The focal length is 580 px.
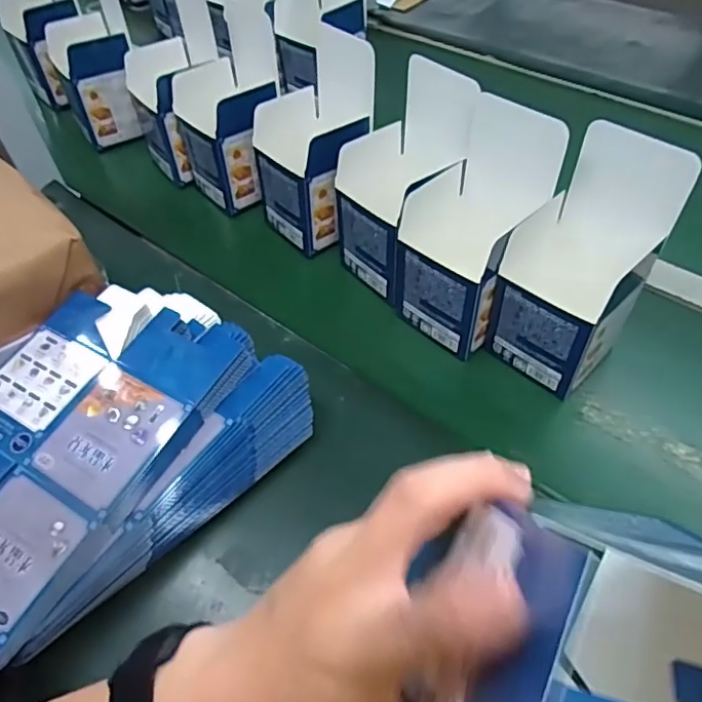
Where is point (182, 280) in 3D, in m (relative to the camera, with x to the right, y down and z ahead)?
(-0.164, -0.068, 0.565)

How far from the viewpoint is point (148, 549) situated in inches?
14.90

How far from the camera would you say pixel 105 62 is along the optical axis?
2.158ft

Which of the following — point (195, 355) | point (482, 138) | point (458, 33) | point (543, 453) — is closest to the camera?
point (195, 355)

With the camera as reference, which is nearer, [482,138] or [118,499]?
[118,499]

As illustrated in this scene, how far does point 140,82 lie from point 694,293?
60.6 centimetres

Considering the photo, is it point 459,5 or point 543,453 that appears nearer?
point 543,453

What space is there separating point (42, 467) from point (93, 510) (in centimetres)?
5.3

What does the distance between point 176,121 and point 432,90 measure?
28.4 cm

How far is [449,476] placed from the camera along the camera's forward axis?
18.5 centimetres

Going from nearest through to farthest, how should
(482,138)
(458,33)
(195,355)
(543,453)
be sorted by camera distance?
(195,355), (482,138), (543,453), (458,33)

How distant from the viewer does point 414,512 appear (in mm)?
180

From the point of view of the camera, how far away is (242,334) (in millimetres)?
461

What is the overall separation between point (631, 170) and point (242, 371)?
30.3 centimetres

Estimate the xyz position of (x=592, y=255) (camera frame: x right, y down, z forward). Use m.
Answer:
(0.175, -0.069, 0.421)

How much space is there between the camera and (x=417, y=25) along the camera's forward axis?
34.52 inches

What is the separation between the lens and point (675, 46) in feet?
2.554

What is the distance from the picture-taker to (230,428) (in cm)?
40.7

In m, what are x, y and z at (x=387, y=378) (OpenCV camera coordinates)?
(0.034, 0.025, 0.541)

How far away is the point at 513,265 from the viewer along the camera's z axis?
1.439ft

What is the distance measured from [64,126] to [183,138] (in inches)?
11.47

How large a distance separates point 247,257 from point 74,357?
27.7cm
